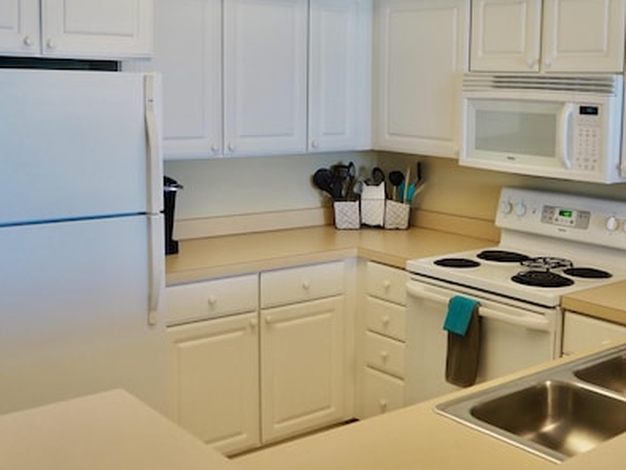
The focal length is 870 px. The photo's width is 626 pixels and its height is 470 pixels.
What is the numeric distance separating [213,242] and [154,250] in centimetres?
85

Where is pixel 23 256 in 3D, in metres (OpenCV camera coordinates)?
(-0.89, 0.06, 2.75)

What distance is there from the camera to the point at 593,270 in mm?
3272

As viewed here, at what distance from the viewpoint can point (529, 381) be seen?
210 centimetres

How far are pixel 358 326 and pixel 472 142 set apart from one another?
933 millimetres

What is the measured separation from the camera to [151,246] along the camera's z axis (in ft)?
9.77

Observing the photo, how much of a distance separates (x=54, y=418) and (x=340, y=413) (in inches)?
95.1

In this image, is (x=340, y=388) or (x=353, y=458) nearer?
(x=353, y=458)

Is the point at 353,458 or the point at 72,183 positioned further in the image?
the point at 72,183

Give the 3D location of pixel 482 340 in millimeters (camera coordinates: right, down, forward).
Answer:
(615, 383, 3146)

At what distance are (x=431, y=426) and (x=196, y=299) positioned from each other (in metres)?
1.64

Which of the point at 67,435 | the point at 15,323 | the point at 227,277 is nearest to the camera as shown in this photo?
the point at 67,435

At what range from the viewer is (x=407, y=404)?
353cm

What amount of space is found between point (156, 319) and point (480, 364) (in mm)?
1166

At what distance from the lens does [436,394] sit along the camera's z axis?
11.1 feet

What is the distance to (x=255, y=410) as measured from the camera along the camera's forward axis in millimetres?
3565

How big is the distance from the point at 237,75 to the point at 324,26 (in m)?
0.52

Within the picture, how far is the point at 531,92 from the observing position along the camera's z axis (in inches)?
129

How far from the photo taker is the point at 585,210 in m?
3.38

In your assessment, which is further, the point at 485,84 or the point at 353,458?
the point at 485,84

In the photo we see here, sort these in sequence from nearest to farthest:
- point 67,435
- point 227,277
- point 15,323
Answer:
1. point 67,435
2. point 15,323
3. point 227,277

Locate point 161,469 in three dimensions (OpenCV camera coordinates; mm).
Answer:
(-222, 344, 1317)

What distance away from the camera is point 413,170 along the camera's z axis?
433cm
